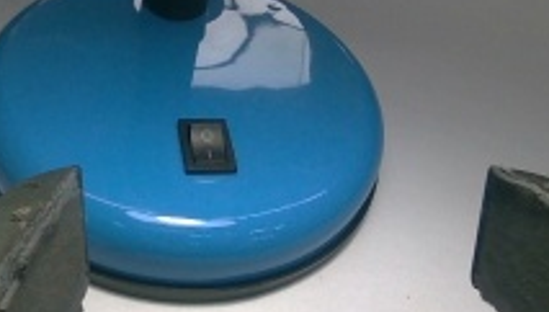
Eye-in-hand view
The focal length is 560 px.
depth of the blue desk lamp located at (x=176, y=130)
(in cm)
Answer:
17.1
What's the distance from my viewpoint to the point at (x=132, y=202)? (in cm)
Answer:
15.1
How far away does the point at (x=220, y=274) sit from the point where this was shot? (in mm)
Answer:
156
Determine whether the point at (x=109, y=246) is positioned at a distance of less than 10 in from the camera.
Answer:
Yes
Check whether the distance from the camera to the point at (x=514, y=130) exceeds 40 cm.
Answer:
No
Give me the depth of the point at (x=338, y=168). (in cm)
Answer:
17.7
